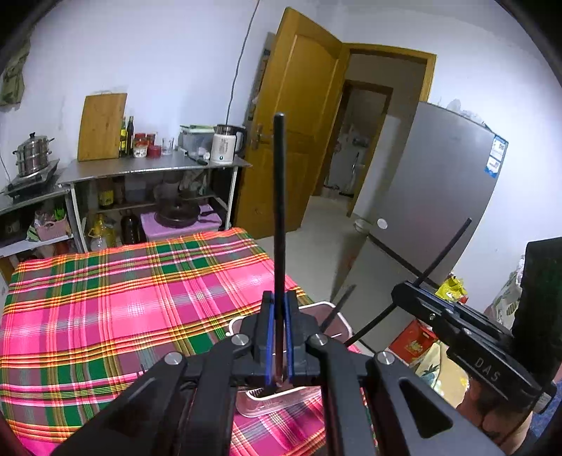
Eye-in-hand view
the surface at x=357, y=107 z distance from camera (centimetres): 280.1
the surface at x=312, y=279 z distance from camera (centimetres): 164.1
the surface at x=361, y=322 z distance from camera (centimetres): 120.1
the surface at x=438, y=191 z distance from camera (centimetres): 75.0
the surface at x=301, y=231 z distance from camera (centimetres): 226.7
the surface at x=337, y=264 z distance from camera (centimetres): 190.7
